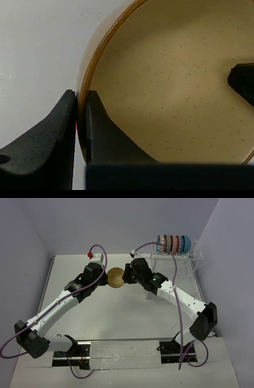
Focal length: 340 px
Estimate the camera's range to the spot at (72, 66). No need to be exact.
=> ~0.40 m.
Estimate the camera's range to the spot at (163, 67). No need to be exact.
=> ~0.19 m.
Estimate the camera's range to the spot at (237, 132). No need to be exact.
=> ~0.19 m.
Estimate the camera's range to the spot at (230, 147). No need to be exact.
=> ~0.19 m.
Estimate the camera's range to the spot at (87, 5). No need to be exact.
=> ~0.41 m.
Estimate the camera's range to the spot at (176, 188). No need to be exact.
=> ~0.03 m.
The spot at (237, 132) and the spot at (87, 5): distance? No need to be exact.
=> ~0.28 m.
